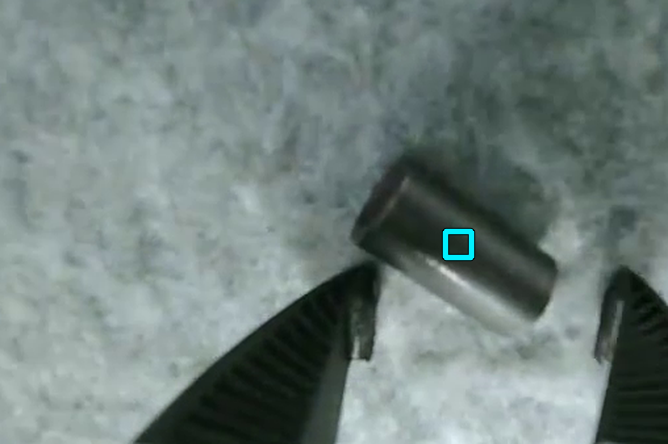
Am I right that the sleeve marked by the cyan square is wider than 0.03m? No.
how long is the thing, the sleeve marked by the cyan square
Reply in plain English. It comes to about 0.038m.
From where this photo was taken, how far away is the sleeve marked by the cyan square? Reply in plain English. Somewhere near 0.102m.
